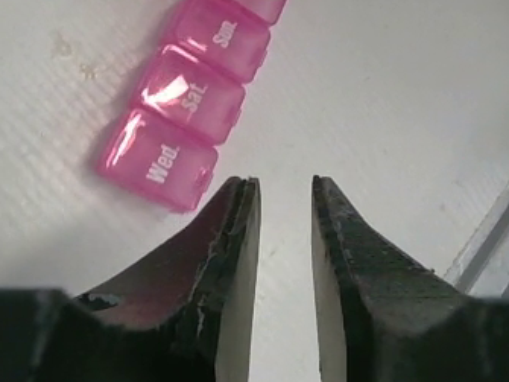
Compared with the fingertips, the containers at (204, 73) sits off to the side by 1.3 inches to the left.
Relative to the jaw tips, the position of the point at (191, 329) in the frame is lower.
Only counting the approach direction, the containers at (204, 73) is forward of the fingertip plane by 3.2 inches.
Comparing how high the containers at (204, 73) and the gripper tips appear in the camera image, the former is higher.
